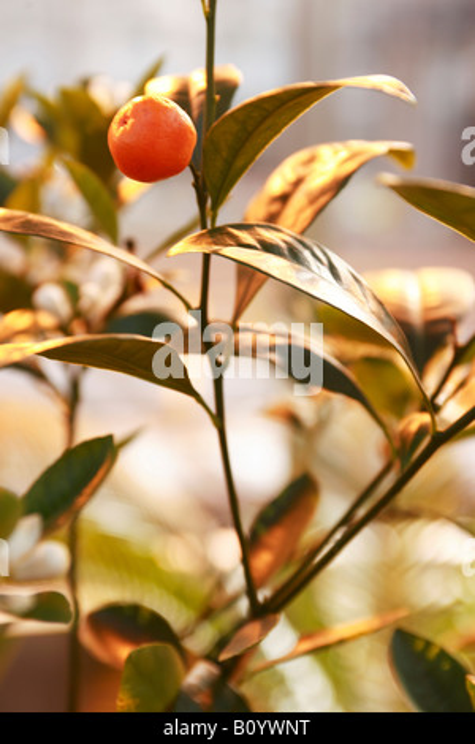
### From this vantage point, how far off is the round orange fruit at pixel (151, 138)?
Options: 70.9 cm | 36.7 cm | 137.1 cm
36.7 cm

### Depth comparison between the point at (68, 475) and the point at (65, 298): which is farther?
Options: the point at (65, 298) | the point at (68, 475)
the point at (65, 298)

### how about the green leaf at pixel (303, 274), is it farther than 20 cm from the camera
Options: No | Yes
Yes

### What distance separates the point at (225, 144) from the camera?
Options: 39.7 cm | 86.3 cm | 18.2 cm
39.7 cm

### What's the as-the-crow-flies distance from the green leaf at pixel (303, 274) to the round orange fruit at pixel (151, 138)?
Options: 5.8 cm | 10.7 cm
5.8 cm

